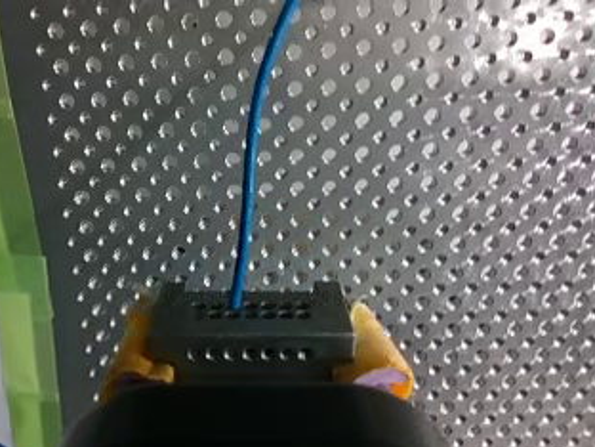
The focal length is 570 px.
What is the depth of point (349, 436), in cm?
7.8
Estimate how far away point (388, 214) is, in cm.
36.5
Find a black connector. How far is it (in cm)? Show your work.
Pixel: (254, 319)
Edge pixels: (147, 332), (351, 332)
Apparent size = 351 − 147 = 204 px
True size ≈ 4.1 cm
Distance = focal length × true size / apparent size = 570 × 4.1 / 204 = 11.5 cm
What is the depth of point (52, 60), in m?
0.35
